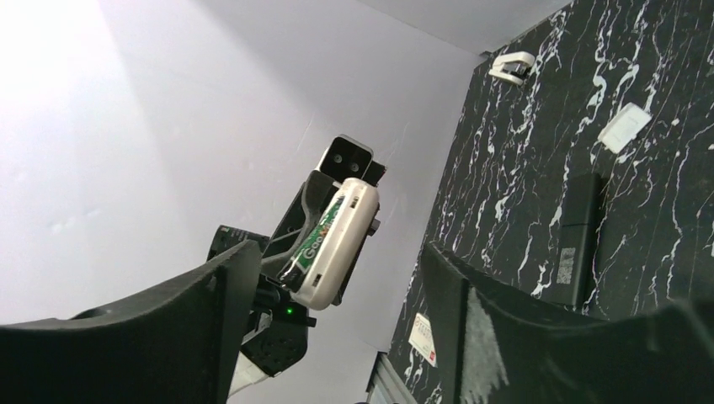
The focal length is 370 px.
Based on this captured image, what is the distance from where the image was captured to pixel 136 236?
2.385 ft

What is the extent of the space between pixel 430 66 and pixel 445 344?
841 millimetres

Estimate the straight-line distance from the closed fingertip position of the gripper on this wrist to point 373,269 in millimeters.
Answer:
694

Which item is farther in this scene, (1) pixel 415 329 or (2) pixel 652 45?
(1) pixel 415 329

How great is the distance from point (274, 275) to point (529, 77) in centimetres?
57.5

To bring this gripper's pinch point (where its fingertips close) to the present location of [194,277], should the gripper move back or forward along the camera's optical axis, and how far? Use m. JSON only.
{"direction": "back", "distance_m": 0.047}

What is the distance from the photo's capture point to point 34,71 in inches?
26.97

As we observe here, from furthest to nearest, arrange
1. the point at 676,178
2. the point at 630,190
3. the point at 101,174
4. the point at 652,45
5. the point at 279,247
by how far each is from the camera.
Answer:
the point at 101,174
the point at 652,45
the point at 630,190
the point at 676,178
the point at 279,247

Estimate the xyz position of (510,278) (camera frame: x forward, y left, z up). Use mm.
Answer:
(506, -213, -101)

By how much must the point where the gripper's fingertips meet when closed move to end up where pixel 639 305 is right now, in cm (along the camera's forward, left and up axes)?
(17.9, -26.5, -7.3)

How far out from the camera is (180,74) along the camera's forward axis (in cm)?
73.8

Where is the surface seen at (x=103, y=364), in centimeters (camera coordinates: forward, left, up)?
(5.6, 3.9, -2.5)

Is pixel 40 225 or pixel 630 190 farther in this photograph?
pixel 40 225

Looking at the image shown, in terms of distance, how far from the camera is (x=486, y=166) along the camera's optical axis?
2.191 feet

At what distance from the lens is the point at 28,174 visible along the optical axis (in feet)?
2.250

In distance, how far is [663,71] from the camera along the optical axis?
383 millimetres

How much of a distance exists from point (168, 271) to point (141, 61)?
426mm

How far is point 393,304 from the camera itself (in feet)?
2.758

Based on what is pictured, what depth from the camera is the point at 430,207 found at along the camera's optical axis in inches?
33.64

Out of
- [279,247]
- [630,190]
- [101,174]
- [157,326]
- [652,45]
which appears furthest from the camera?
[101,174]

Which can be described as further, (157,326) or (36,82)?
(36,82)

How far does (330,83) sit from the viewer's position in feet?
2.630

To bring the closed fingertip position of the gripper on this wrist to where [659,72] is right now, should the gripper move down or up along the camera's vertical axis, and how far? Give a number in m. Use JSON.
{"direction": "up", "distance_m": 0.160}

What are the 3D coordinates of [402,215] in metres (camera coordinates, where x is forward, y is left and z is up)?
(0.841, -0.102, -0.023)

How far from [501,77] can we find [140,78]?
27.53 inches

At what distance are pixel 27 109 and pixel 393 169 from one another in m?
0.730

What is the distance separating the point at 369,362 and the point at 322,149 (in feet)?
1.619
